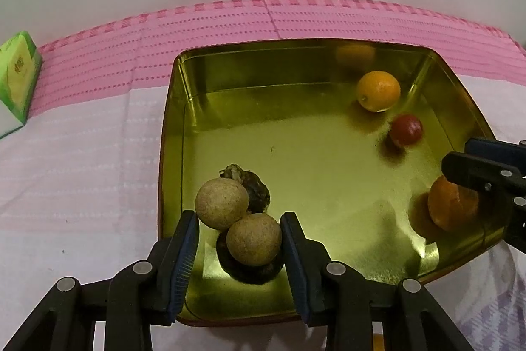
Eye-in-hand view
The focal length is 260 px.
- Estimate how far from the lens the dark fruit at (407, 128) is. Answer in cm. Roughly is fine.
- 17 centimeters
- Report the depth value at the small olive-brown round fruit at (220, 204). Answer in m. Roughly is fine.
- 0.11 meters
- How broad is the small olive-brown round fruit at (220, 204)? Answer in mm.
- 24 millimeters
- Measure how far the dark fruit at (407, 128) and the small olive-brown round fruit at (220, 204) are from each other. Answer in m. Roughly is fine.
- 0.15 meters
